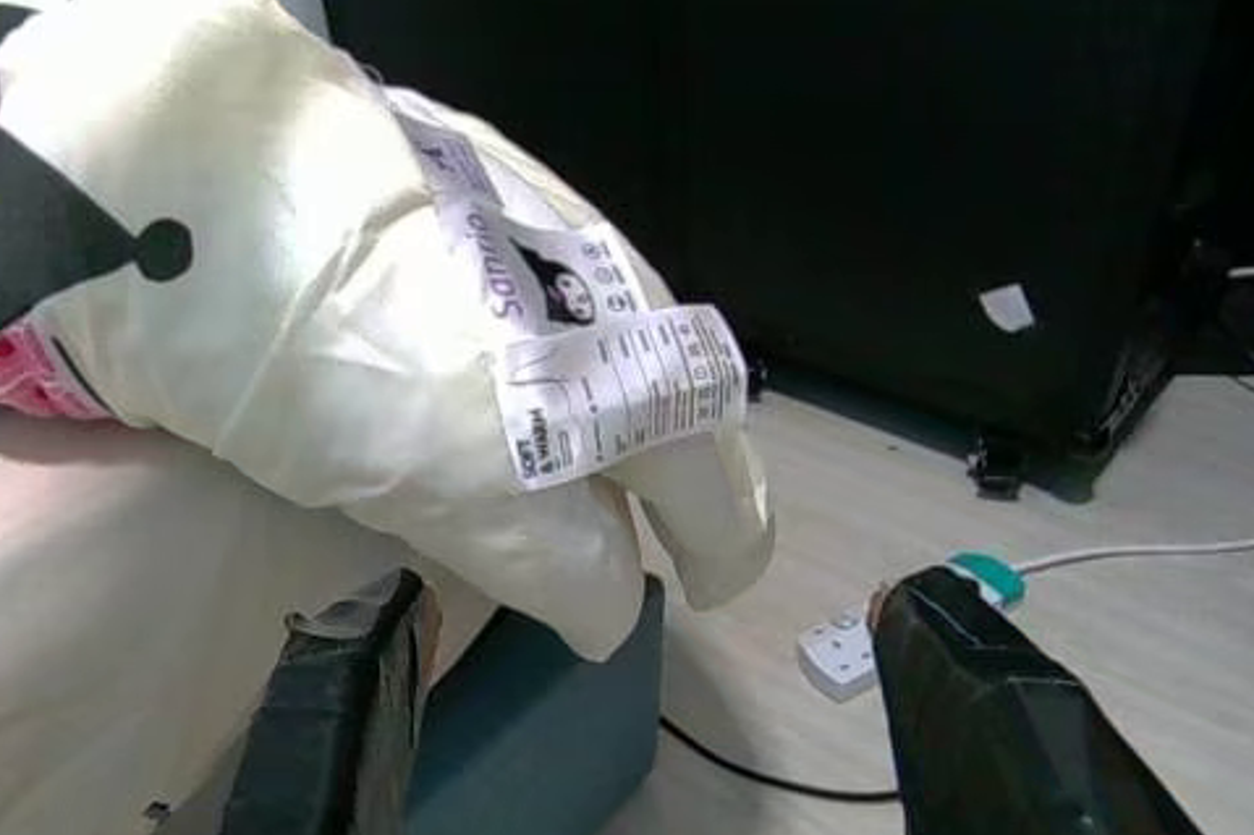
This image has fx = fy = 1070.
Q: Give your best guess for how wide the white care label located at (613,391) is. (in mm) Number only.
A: 46
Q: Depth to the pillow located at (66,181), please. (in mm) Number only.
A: 343
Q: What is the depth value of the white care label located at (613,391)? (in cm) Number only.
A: 36.4
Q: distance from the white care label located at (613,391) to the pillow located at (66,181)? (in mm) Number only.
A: 191
